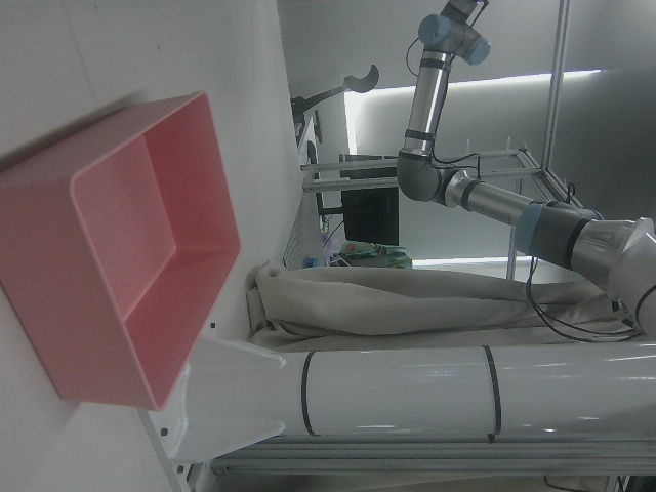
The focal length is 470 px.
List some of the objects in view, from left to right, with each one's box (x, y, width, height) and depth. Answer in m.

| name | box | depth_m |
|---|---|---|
| pink plastic box | [0, 93, 240, 316] | 0.566 |
| metal frame | [212, 437, 444, 41] | 0.799 |
| beige cloth | [248, 262, 378, 90] | 1.019 |
| metal frame | [301, 149, 241, 44] | 1.807 |
| metal frame | [541, 0, 30, 170] | 1.503 |

